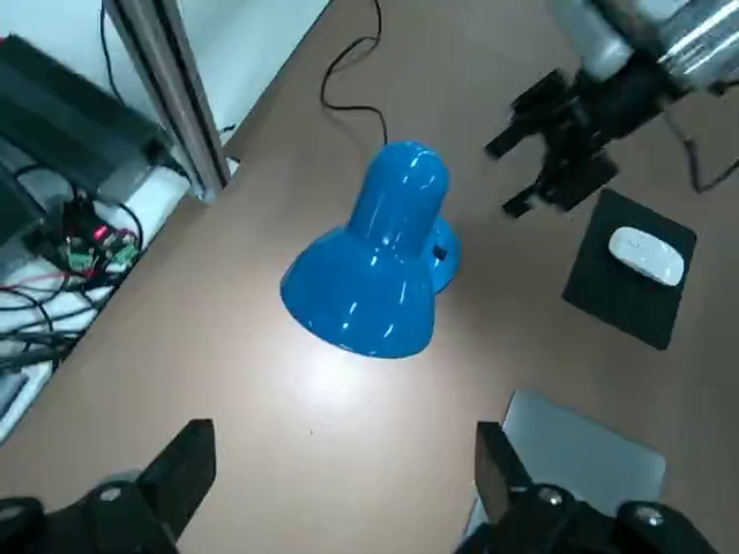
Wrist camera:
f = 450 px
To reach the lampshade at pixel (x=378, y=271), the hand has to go right.
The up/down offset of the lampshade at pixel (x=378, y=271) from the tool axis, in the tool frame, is 41 millimeters up.
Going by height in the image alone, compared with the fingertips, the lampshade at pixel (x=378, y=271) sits higher.
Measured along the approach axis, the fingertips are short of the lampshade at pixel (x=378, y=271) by 133 millimeters.
